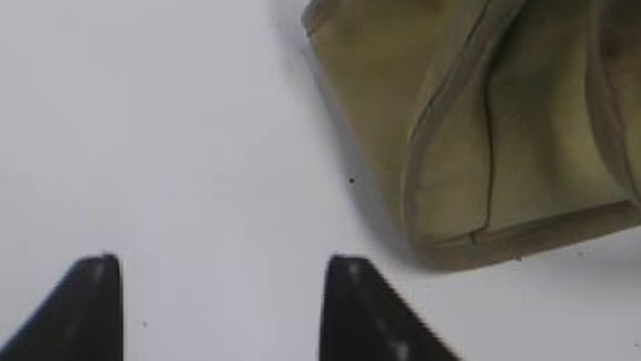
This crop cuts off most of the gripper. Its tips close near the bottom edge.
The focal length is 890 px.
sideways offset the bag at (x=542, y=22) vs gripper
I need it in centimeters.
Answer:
Something like 11.8cm to the right.
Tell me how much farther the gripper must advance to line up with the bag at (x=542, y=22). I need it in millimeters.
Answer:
It's 211mm.
